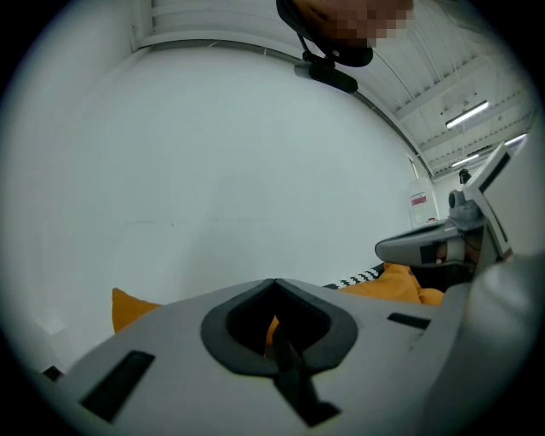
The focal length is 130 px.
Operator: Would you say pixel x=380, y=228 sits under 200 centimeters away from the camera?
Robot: yes
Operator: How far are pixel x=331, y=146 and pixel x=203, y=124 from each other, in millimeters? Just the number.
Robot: 717
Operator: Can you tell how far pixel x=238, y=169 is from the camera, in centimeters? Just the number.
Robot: 46.3
